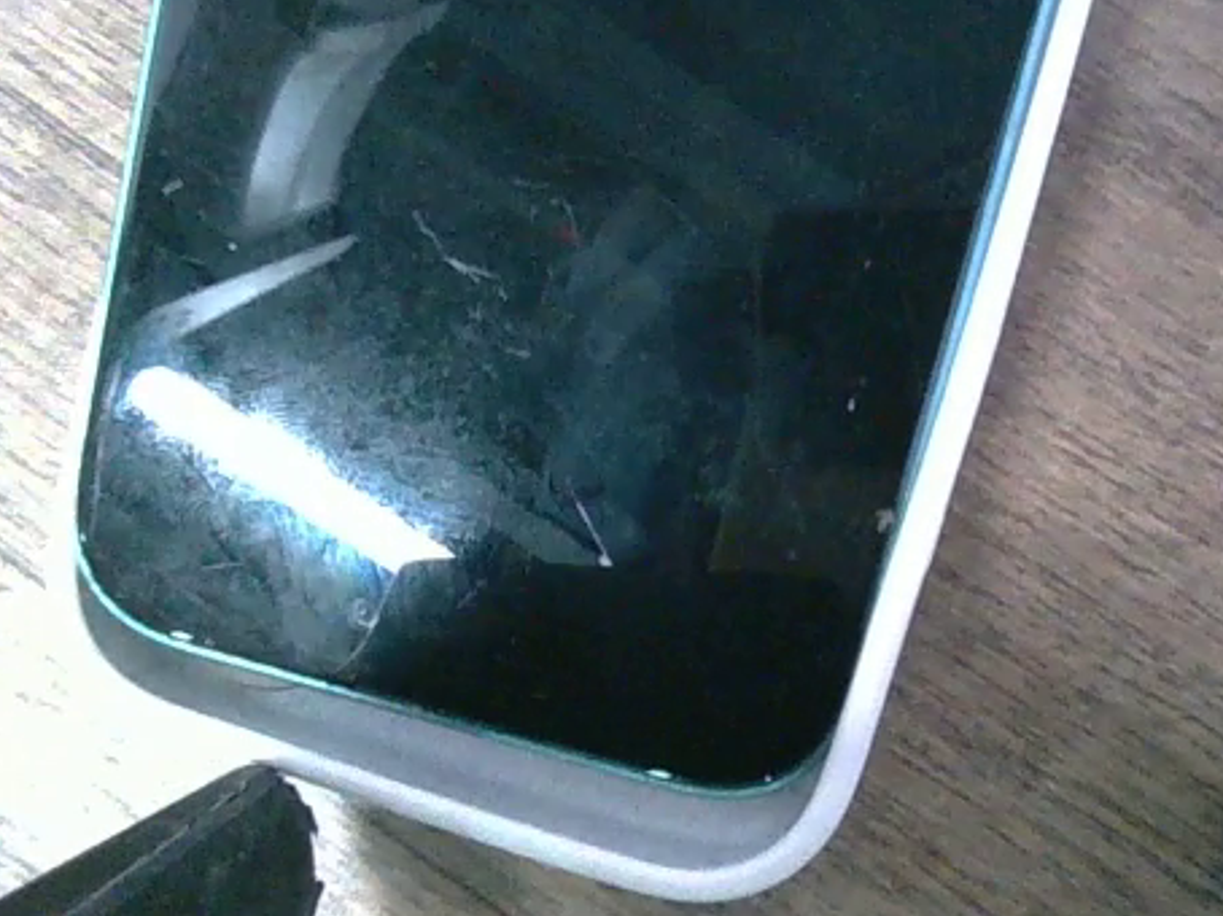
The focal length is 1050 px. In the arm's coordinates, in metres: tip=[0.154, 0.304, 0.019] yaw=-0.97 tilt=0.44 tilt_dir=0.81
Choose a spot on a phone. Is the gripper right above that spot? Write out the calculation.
Phone: pixel (585, 154)
Where the gripper would land: (769, 837)
Gap right in the picture ≈ -0.015 m
Gap up in the picture ≈ 0.060 m
Picture right, in the arm's axes = (cos(yaw), sin(yaw)) = (cos(-0.97), sin(-0.97)) = (0.565, -0.825)
Picture up, in the arm's axes = (-sin(yaw), cos(yaw)) = (0.825, 0.565)
Move = gap right · picture right + gap up · picture up = -0.015 · (0.565, -0.825) + 0.060 · (0.825, 0.565) = (0.041, 0.046) m
Target = tip + move = (0.154, 0.304) + (0.041, 0.046) = (0.195, 0.350) m
Distance to move = √(0.041² + 0.046²) = 0.062 m
Lined up (within 0.02 m)? 0.062 ≥ 0.02, so no
